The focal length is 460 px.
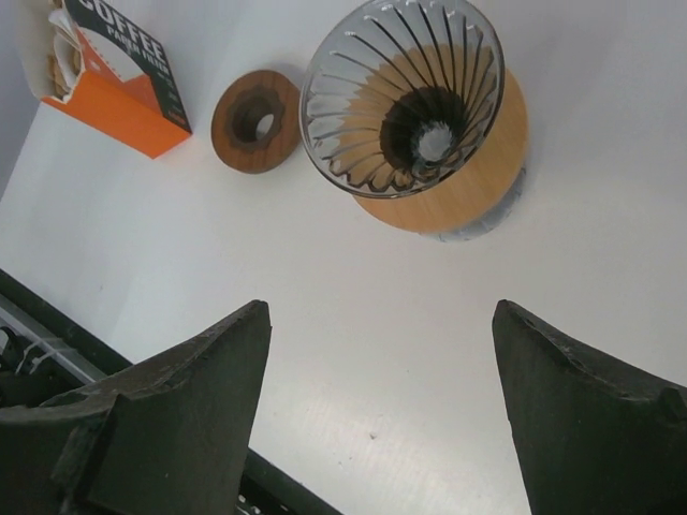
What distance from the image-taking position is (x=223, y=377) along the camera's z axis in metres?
0.107

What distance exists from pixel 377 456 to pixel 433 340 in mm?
105

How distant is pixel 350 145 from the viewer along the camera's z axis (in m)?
0.264

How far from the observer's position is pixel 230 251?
1.535 feet

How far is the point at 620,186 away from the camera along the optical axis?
0.318 metres

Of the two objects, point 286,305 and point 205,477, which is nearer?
point 205,477

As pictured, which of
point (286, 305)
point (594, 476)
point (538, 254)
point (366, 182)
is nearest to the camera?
point (594, 476)

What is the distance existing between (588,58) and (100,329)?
0.548m

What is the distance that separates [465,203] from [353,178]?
0.226ft

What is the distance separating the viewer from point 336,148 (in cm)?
25.4

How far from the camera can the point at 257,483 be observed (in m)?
0.423

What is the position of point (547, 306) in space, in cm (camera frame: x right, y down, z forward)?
(15.2, 3.6, 33.1)

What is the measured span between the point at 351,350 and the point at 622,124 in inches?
10.89

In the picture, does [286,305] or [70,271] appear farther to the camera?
[70,271]

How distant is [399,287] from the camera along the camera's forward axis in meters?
0.385

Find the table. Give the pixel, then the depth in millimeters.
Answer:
(379,309), 390 millimeters

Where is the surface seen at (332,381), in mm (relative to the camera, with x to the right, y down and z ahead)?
(-9, 107, 401)

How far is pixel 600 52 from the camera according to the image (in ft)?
1.103
